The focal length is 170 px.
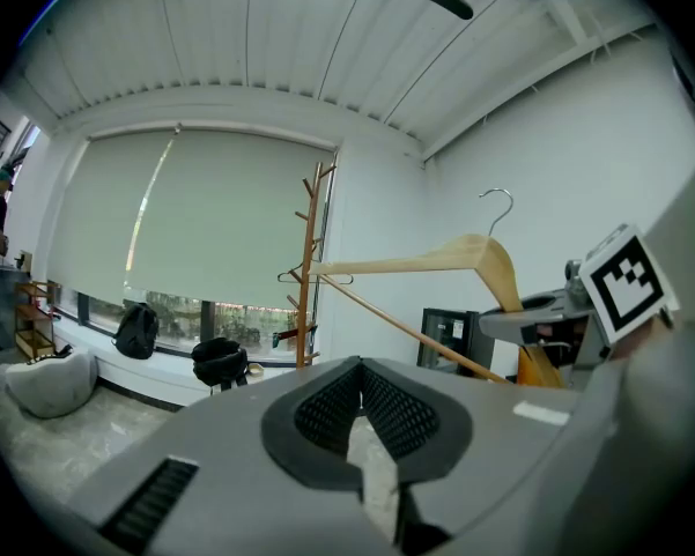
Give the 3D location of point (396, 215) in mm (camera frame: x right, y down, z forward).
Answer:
(449, -580, 1524)

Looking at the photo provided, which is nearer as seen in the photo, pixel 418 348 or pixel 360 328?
pixel 360 328

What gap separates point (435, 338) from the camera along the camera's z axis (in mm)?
1060

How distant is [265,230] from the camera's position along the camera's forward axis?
1330 millimetres

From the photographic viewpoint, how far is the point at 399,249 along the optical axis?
151.6cm

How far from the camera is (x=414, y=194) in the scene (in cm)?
162.3

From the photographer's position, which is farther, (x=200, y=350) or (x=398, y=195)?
(x=398, y=195)

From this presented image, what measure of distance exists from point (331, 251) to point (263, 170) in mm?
983

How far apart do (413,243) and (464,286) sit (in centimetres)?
60.3

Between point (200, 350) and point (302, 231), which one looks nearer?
point (200, 350)

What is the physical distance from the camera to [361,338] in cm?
136.4

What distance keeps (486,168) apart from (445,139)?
23.17 inches

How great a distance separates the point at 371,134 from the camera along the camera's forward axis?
1429 millimetres

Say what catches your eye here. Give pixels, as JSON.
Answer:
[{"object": "thin hanger", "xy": [315, 276]}]

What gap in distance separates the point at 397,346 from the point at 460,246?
4.842ft

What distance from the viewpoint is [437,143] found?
1.416 meters

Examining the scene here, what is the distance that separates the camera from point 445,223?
1460 millimetres

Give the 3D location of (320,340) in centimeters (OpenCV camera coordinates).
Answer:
(-20.0, 46.8, 126.3)
